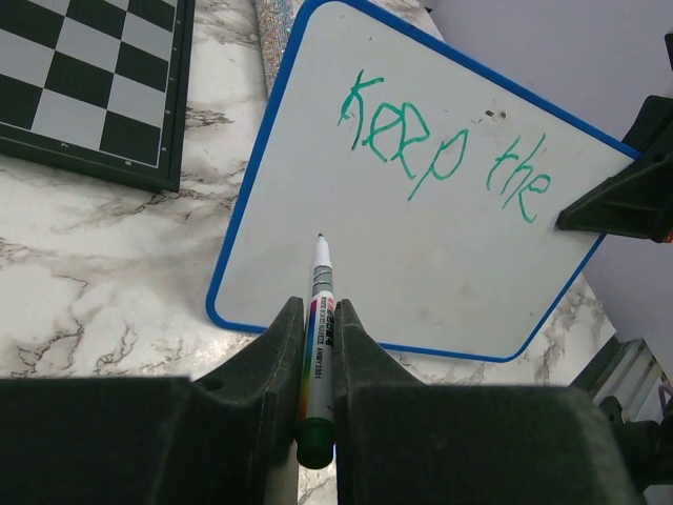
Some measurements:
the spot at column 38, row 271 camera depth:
22.8 centimeters
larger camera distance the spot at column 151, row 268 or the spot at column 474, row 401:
the spot at column 151, row 268
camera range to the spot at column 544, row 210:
30.9 centimeters
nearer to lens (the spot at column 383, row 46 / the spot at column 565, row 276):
the spot at column 383, row 46
